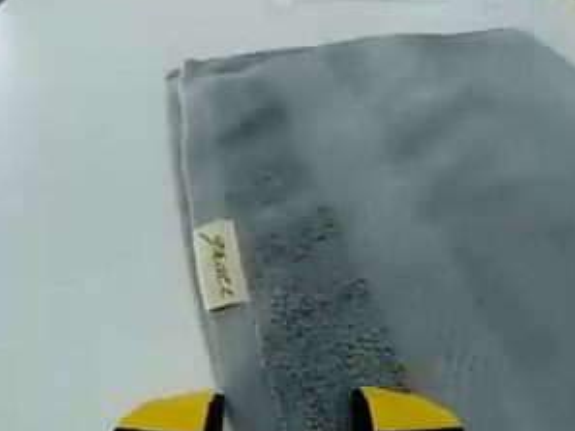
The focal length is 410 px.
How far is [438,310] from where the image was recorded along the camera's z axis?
6.04 inches

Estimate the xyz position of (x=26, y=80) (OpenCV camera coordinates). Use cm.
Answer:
(-23.8, -12.1, 30.3)

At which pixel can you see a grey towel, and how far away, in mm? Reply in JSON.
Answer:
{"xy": [473, 219], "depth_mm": 187}

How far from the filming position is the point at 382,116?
24.8 centimetres

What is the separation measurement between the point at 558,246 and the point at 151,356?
0.193 metres

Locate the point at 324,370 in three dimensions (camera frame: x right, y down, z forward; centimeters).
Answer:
(1.3, 5.5, 13.8)

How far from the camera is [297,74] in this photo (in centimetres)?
28.5

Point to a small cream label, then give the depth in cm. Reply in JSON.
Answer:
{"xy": [217, 263], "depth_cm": 17.0}

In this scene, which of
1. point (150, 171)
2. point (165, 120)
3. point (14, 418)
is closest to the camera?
point (14, 418)

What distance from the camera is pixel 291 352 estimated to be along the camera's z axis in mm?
143

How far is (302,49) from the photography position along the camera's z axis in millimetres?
318

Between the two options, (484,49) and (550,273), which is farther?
(484,49)

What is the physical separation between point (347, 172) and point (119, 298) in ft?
0.415

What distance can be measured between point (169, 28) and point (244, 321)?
0.324 m

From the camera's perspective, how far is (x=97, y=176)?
210mm

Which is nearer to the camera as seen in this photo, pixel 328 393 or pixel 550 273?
pixel 328 393

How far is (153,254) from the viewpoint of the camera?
174 millimetres

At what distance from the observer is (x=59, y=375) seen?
5.21 inches

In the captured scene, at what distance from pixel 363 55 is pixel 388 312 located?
0.233m
